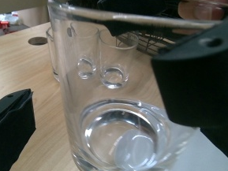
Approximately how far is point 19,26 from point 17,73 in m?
2.105

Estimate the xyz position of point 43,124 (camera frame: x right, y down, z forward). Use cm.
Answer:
(-9.7, 5.4, 22.7)

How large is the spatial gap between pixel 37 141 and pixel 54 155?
0.030 metres

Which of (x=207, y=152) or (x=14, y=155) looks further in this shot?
(x=207, y=152)

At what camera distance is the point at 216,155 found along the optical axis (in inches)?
8.87

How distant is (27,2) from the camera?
1.559m

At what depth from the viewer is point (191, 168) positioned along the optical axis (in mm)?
209

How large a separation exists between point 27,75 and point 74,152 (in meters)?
0.182

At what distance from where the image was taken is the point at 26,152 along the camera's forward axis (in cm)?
19.4

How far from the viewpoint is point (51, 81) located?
30.0cm

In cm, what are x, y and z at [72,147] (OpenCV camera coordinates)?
(-5.0, 7.4, 20.1)

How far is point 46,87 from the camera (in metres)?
0.285

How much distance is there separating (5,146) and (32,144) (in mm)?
161

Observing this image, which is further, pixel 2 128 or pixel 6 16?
pixel 6 16

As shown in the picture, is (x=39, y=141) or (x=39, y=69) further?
(x=39, y=69)

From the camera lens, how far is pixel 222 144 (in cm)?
7.7

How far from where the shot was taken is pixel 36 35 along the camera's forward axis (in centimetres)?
43.7

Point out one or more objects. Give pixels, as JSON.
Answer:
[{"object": "glass", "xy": [112, 109]}]
